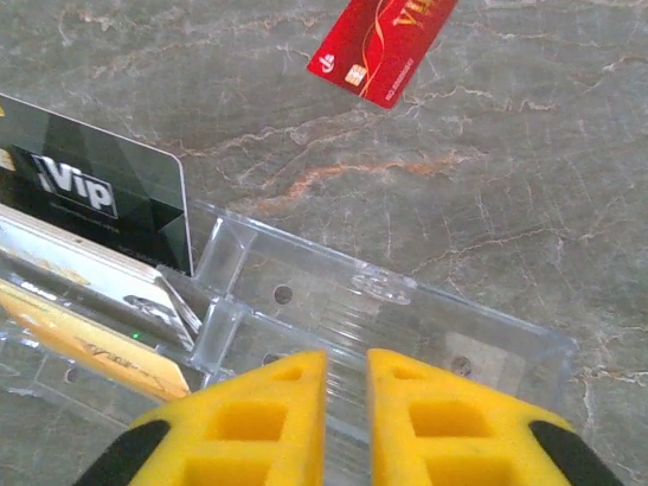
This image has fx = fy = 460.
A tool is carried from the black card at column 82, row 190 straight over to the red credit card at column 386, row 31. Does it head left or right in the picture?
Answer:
Right.
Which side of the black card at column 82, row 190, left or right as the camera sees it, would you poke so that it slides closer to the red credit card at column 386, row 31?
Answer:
Left.
